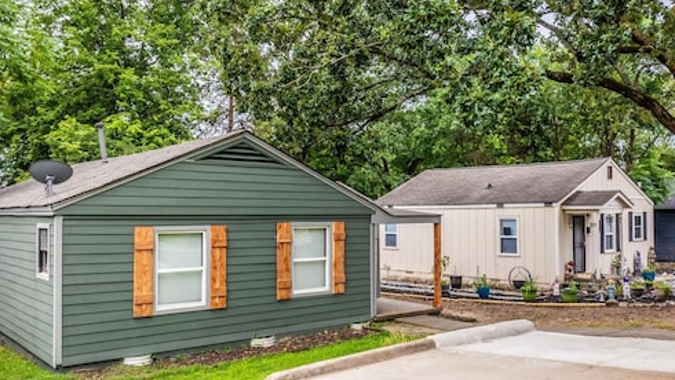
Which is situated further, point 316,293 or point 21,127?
point 21,127

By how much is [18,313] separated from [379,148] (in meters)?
13.9

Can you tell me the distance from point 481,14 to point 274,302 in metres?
6.81

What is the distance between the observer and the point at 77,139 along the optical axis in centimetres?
1785

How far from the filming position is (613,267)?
1864 centimetres

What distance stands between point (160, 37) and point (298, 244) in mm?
14013

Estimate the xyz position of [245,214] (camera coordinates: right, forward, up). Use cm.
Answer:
(-157, 985, -42)

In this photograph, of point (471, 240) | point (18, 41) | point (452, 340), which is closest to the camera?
point (452, 340)

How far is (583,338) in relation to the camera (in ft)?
30.0

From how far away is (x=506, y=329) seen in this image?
30.3ft

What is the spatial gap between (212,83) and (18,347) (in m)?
18.0

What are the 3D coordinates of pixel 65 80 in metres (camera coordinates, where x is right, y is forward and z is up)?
(-9.47, 20.03, 3.81)

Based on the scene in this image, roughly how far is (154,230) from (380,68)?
329 inches

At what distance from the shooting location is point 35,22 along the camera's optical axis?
63.0 ft

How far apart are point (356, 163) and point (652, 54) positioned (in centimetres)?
1081

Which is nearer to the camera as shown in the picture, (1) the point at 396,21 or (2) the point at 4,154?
(1) the point at 396,21

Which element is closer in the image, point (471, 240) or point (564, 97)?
point (471, 240)

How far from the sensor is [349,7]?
11.9 m

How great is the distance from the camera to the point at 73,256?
317 inches

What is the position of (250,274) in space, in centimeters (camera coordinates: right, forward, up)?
(-150, 984, -146)

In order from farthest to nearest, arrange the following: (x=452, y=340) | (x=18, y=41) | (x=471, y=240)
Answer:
1. (x=471, y=240)
2. (x=18, y=41)
3. (x=452, y=340)

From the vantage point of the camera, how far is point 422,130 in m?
26.7

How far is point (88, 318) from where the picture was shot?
8137 millimetres
